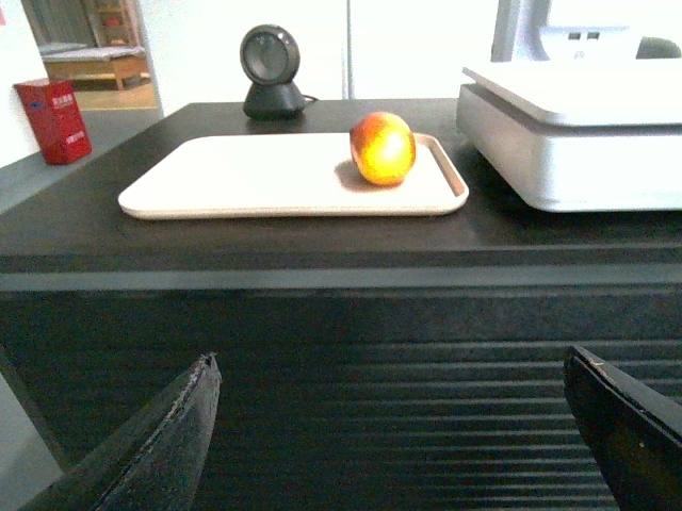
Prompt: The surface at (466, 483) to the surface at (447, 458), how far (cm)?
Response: 5 centimeters

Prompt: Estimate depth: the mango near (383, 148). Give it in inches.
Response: 15 inches

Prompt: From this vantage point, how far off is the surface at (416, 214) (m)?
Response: 0.36 meters

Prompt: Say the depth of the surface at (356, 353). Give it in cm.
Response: 35 centimeters

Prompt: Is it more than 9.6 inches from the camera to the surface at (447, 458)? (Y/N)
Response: Y

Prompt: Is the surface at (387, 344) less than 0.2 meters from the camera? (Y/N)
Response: N

